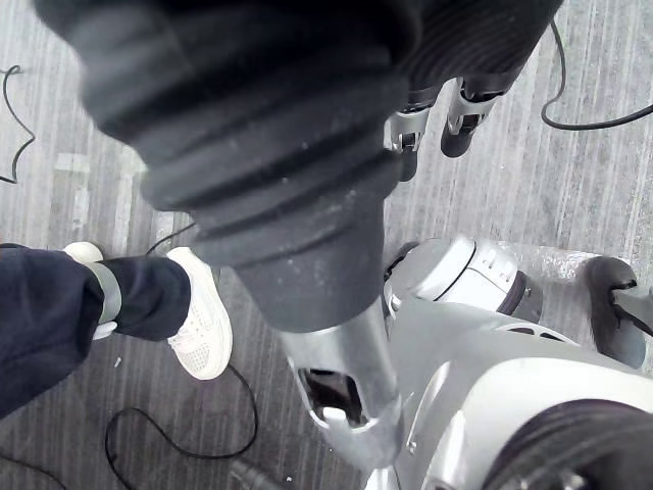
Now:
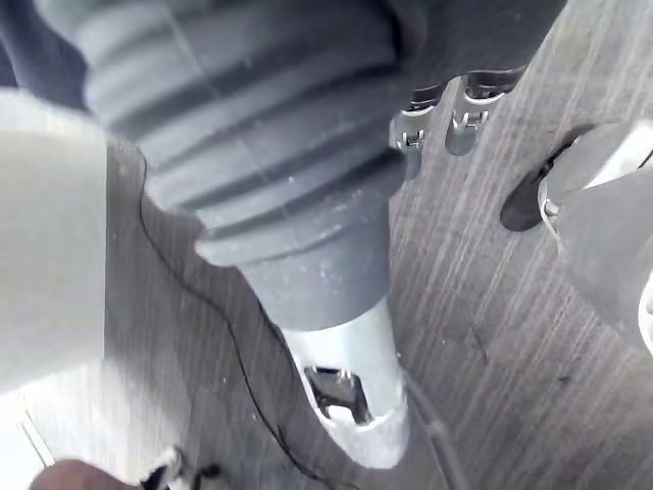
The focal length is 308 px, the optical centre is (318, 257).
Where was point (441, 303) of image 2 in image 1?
hidden
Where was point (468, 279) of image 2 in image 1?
hidden
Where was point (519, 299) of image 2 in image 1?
hidden
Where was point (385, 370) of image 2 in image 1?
on the gripper
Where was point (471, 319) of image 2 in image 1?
hidden
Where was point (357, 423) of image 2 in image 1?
on the gripper
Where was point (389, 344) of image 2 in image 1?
on the gripper
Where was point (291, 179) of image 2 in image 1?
moved
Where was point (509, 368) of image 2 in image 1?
hidden
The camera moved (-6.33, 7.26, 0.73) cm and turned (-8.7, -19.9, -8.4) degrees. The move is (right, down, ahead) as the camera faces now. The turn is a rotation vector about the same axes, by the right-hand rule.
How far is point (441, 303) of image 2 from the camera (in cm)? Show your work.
Match in image 1: hidden, so can't triangulate
Depth by eye ≈ 61.0 cm
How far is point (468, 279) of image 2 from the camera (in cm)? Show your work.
Match in image 1: hidden, so can't triangulate
Depth by eye ≈ 58.1 cm
